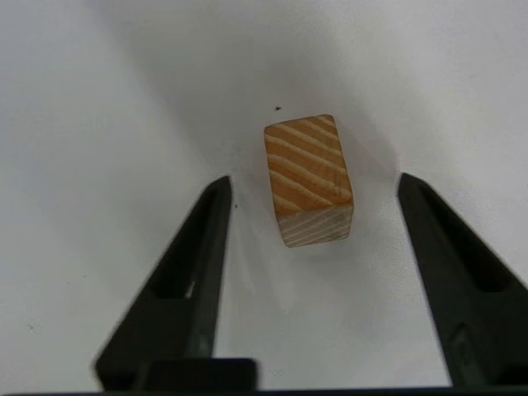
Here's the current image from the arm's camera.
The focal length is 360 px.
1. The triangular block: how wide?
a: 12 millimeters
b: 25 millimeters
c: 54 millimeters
b: 25 millimeters
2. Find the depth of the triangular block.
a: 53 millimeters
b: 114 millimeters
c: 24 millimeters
b: 114 millimeters
